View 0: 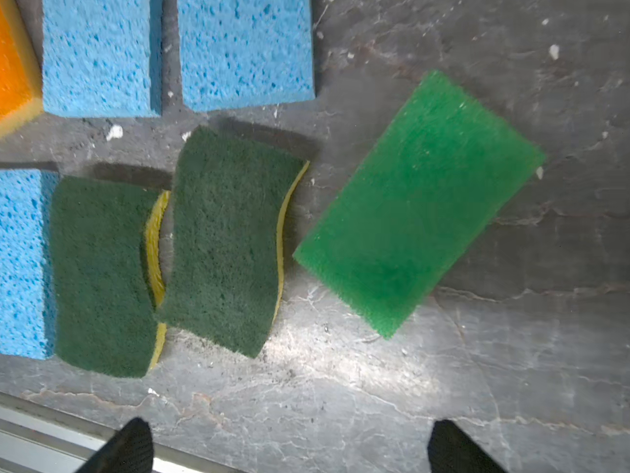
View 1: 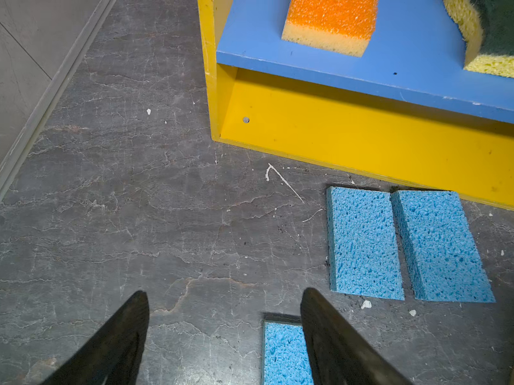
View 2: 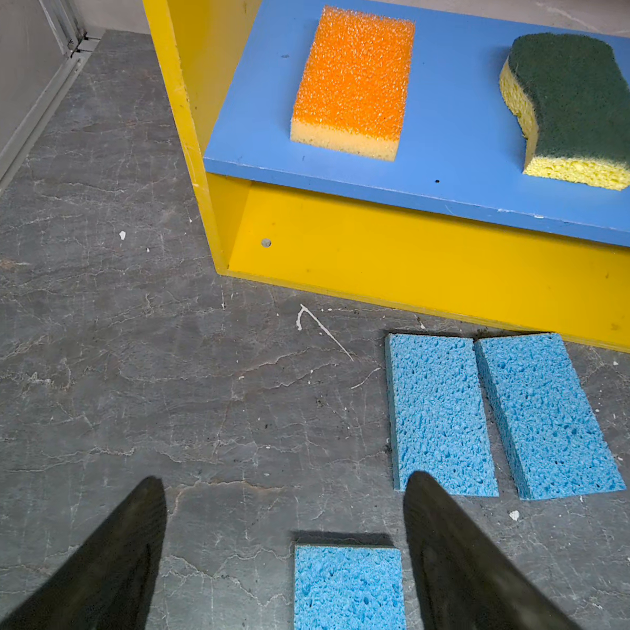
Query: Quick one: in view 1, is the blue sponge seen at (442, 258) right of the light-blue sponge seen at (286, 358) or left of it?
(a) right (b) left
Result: (a)
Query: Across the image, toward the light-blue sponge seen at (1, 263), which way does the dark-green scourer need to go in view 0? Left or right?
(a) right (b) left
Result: (b)
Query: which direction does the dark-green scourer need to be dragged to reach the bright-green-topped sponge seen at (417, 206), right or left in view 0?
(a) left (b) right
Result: (b)
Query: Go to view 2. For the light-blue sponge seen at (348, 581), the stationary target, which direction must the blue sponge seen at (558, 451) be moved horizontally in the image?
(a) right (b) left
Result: (b)
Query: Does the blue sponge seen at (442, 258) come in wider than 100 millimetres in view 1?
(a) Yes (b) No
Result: (b)
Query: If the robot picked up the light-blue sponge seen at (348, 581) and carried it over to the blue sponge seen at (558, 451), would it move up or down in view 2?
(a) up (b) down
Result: (a)
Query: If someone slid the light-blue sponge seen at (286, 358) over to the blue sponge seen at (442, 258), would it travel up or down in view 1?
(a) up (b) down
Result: (a)
